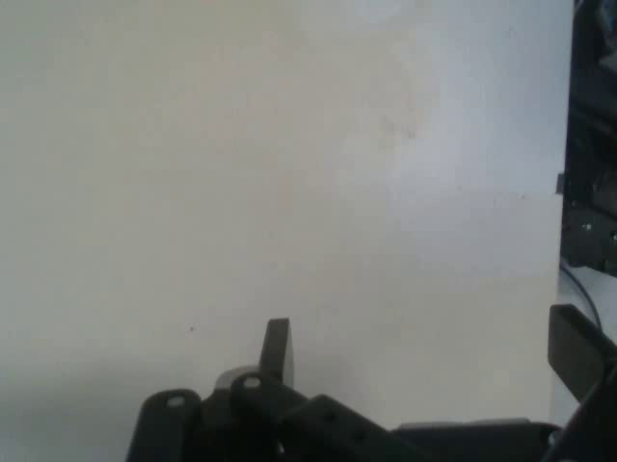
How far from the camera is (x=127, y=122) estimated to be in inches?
12.50

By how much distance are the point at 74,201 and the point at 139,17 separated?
0.347 ft

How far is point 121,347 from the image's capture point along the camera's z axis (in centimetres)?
31.6

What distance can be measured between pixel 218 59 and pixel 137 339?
0.160 metres

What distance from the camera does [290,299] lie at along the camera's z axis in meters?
0.330

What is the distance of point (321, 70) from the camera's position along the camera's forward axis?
33.4 centimetres

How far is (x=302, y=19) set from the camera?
1.091 feet

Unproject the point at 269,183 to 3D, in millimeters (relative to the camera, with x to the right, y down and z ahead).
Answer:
(-23, -27, 329)

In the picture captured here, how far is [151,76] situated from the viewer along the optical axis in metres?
0.320

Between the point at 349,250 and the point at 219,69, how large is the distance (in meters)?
0.125

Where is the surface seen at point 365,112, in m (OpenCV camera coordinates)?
(0.033, -0.069, 0.338)

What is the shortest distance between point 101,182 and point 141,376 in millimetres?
107

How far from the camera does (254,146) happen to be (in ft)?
1.075

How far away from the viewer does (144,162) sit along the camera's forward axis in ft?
1.044

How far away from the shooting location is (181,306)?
32.0 centimetres

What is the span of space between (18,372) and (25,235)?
0.237 feet

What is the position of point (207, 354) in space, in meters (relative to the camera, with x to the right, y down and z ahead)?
(-0.056, 0.069, 0.322)

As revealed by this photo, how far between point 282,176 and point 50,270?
0.134 m
